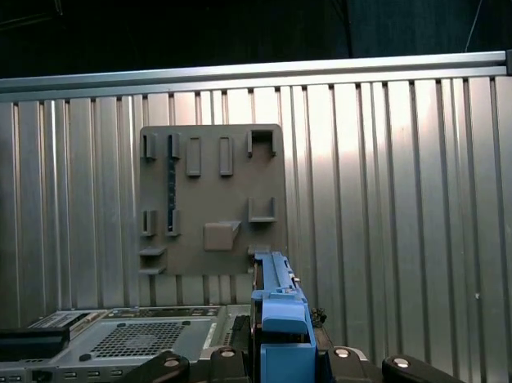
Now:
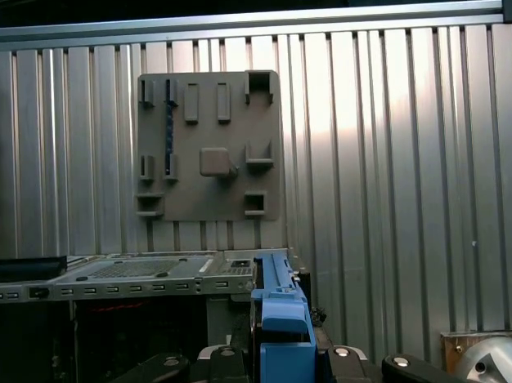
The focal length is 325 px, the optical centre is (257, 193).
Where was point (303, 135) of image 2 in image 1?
[306, 185]
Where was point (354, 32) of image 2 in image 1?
[357, 83]
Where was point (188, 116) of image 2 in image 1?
[190, 170]
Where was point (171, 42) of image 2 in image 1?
[173, 92]
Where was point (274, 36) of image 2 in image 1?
[277, 87]
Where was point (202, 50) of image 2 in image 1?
[204, 100]
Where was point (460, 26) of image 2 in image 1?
[464, 78]
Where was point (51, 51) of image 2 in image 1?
[52, 102]
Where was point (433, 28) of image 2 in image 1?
[436, 80]
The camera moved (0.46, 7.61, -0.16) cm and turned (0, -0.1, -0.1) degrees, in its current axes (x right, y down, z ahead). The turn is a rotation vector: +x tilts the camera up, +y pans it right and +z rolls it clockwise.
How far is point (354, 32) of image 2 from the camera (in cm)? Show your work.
Match in image 1: (357, 83)
Lens distortion: small
With the camera's turn undone = (357, 83) rotated by (0, 0.1, 0.1) degrees = (358, 83)
Disparity in y = 83 - 32 = 51 px
Pixels from centre = 83 - 193 = -110 px
Depth = (focal length × move down - pixels from centre × move ahead) / disparity = (325 × 7.61 - (-110) × (-0.16)) / 51 = (2473.25 - 17.6) / 51 = 2455.65 / 51 = 48.1 cm
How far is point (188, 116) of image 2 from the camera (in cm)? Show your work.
Match in image 1: (190, 170)
Lens distortion: small
With the camera's turn undone = (190, 170) rotated by (0, 0.1, 0.1) degrees = (191, 170)
Disparity in y = 170 - 116 = 54 px
Pixels from centre = 170 - 193 = -23 px
Depth = (focal length × move down - pixels from centre × move ahead) / disparity = (325 × 7.61 - (-23) × (-0.16)) / 54 = (2473.25 - 3.68) / 54 = 2469.57 / 54 = 45.7 cm
